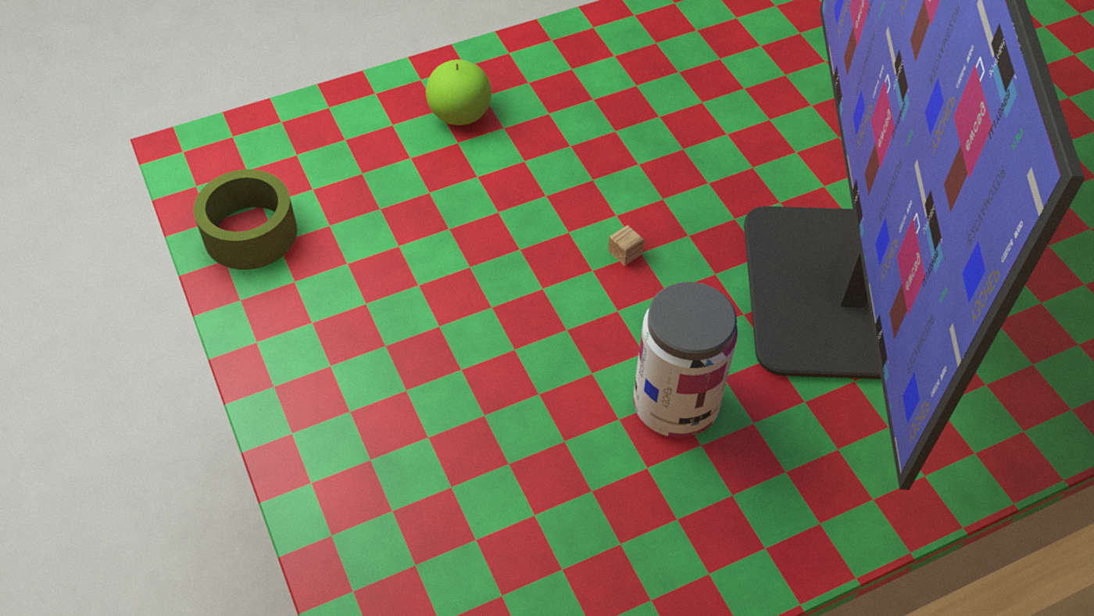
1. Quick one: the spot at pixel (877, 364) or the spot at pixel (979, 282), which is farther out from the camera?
My answer is the spot at pixel (877, 364).
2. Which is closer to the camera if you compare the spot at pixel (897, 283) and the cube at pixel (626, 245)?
The spot at pixel (897, 283) is closer.
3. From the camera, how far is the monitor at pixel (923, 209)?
Roughly 90.0 centimeters from the viewpoint.
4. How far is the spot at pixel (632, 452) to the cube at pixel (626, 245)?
Roughly 23.5 centimeters.
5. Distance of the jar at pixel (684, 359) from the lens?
Approximately 100.5 centimeters.
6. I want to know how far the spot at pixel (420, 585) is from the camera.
101.9 centimeters.
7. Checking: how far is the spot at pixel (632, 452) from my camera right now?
Its depth is about 110.1 centimeters.
